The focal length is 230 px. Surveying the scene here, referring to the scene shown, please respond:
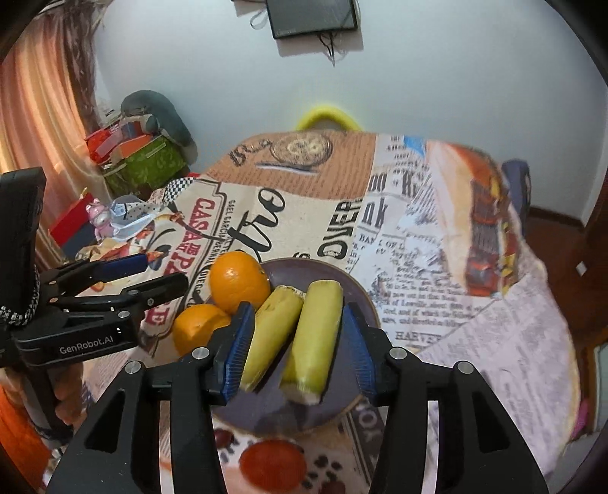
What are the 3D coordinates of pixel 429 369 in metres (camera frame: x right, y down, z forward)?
(0.049, 0.043, 0.069)

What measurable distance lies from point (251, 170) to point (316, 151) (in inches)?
5.55

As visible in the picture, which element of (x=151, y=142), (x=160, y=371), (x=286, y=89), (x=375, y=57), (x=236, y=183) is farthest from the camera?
(x=151, y=142)

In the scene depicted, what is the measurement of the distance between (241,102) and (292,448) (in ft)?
4.66

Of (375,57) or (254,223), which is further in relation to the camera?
(375,57)

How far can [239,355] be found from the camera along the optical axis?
0.09 meters

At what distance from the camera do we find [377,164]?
401 millimetres

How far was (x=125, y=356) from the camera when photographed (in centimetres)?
21.9

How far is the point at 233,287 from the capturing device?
0.683 ft

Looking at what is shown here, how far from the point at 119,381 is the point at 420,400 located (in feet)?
0.32

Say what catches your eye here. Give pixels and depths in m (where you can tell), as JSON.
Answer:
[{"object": "curtain", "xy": [42, 114]}, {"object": "dark purple plate", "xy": [296, 268], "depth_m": 0.264}, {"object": "oranges", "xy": [198, 327], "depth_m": 0.191}]

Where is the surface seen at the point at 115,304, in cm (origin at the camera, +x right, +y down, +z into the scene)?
(-10.2, 2.9, 10.1)

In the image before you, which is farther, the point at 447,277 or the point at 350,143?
the point at 350,143

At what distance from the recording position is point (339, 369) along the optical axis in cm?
18.4

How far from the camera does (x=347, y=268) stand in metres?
0.28

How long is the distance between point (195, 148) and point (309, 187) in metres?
1.36

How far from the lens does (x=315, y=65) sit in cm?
87.3

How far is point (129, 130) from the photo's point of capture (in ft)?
3.36
